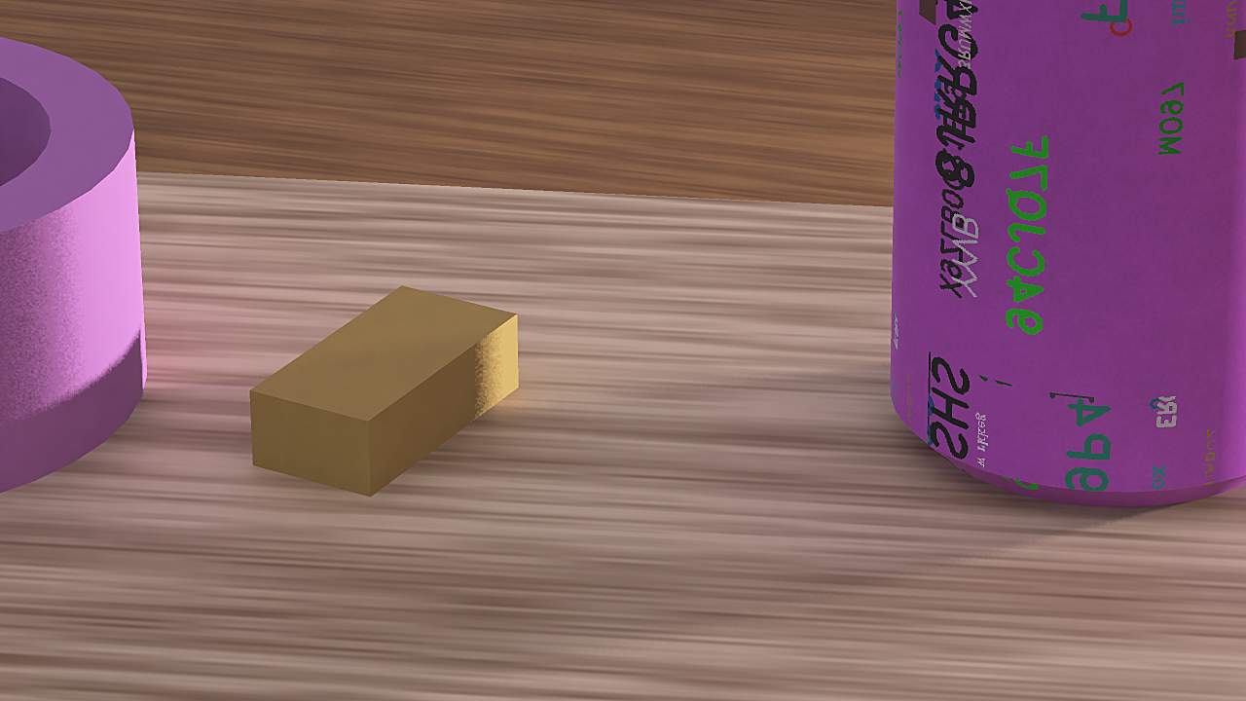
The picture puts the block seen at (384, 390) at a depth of 87 cm.
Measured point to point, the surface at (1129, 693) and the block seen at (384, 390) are 15 cm apart.
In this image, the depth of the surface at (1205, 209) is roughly 83 cm.
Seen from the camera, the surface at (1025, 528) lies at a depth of 86 cm.
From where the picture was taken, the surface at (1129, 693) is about 81 cm away.
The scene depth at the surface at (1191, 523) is 86 cm.
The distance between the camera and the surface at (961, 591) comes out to 84 cm.
